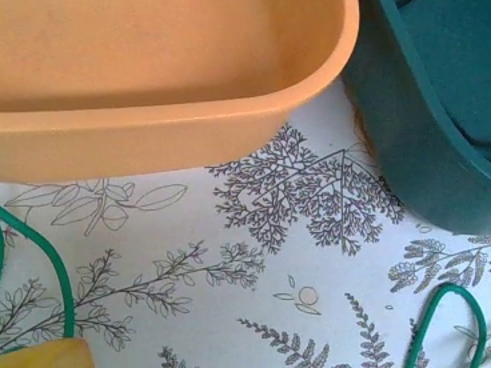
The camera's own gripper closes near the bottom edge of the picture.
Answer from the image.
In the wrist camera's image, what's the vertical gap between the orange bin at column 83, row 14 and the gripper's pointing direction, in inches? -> up: 1.4
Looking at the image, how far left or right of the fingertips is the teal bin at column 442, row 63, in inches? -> right: 2.9
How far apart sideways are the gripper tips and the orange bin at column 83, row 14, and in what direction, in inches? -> left: 3.6
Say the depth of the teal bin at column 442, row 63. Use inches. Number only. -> 10.4
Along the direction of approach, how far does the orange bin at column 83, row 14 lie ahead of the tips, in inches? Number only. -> 6.2
